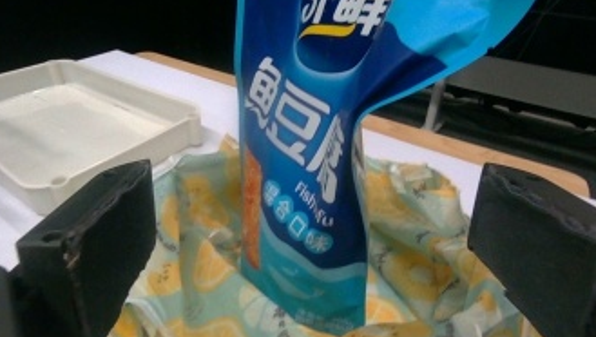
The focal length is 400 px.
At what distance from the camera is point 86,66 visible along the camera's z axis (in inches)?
22.39

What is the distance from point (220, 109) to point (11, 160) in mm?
259

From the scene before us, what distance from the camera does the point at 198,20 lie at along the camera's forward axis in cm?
171.7

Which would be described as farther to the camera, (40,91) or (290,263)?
(40,91)

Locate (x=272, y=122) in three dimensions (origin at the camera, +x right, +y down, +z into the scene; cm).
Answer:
(-1.5, -2.7, 22.7)

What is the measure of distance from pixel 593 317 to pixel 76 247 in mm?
85

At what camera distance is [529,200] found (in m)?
0.078

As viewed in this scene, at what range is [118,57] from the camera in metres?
0.730

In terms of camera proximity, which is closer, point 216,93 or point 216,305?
point 216,305

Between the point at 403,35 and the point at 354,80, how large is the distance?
3.4cm

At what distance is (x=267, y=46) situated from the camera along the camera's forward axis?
0.246m

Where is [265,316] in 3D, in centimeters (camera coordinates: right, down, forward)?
(-1.5, 6.8, 18.2)

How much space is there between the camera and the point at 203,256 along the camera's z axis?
24.0cm

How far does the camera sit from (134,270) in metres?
0.081

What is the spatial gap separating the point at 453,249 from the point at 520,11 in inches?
6.67

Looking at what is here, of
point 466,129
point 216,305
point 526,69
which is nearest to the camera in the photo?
point 216,305

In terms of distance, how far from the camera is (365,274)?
212mm

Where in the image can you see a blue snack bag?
(328, 129)

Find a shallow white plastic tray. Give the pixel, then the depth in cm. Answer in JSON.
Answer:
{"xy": [60, 124], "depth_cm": 49.1}

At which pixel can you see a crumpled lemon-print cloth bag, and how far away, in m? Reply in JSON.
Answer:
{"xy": [404, 310], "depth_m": 0.286}
